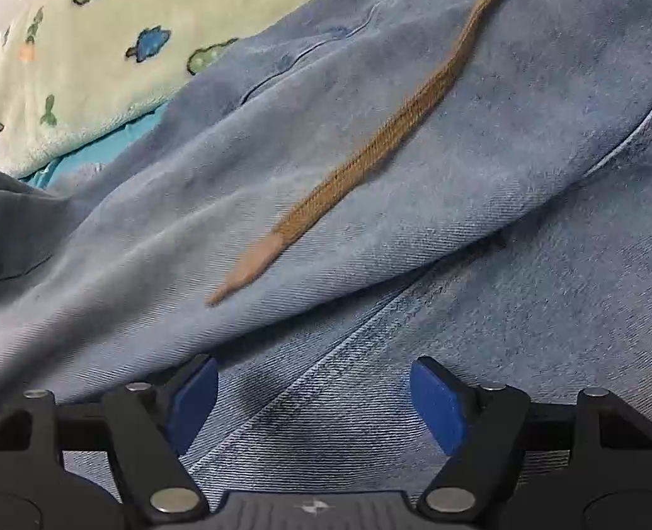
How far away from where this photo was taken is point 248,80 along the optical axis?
0.823 ft

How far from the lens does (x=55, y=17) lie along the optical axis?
1.524ft

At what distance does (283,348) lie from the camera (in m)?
0.15

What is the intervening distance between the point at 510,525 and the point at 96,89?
53.0 centimetres

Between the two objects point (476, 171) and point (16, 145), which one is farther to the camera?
point (16, 145)

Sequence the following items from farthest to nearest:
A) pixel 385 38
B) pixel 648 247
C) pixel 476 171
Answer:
1. pixel 385 38
2. pixel 476 171
3. pixel 648 247

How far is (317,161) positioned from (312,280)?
0.07m

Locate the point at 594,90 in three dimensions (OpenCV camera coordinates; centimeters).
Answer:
(10.4, -6.6, 15.1)

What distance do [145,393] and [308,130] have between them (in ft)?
0.46

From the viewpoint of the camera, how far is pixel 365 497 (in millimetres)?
58

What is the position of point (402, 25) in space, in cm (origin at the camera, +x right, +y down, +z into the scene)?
(3.5, -10.7, 18.9)

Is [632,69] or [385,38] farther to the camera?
[385,38]

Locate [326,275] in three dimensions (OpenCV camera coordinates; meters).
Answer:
(0.000, 0.003, 0.141)

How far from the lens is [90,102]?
1.467ft

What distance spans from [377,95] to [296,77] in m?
0.04

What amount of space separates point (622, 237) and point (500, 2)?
0.11 metres

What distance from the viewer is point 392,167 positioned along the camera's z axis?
17.4 centimetres

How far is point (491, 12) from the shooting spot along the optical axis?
0.562ft

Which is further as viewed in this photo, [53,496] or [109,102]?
[109,102]

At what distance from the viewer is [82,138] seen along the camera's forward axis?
0.47m

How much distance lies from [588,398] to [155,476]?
81mm

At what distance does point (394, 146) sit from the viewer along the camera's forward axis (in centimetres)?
17.6

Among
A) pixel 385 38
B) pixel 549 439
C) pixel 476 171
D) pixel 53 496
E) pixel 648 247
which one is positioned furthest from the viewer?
pixel 385 38
